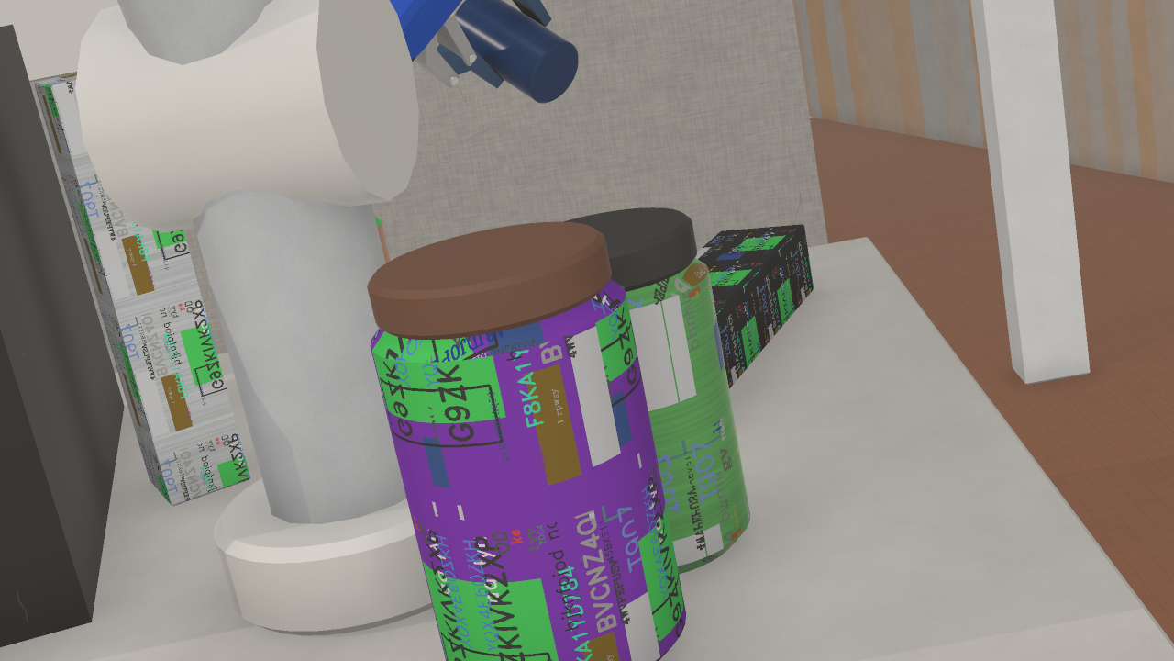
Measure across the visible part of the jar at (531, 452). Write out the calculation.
Real span ~ 7.7 cm
Edges: (402, 477), (651, 430)
Span in the image = sqrt((651 - 402)**2 + (477 - 430)**2) = 253 px
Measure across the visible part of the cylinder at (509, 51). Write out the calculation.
Real span ~ 3.3 cm
Edges: (497, 71), (531, 19)
Span in the image = sqrt((531 - 497)**2 + (71 - 19)**2) = 62 px
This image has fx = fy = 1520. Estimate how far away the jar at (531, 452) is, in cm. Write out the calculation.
Distance from the camera = focal length * real span / span in the image = 1520 * 7.7 / 253 = 46.3 cm
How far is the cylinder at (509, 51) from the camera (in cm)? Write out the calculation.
Distance from the camera = focal length * real span / span in the image = 1520 * 3.3 / 62 = 80.9 cm
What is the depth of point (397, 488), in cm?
55.6
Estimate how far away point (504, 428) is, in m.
0.435
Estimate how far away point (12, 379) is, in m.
0.564
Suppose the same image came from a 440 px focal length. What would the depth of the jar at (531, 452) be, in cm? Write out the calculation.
Distance from the camera = focal length * real span / span in the image = 440 * 7.7 / 253 = 13.4 cm
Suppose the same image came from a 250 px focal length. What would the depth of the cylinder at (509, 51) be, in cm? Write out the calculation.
Distance from the camera = focal length * real span / span in the image = 250 * 3.3 / 62 = 13.3 cm
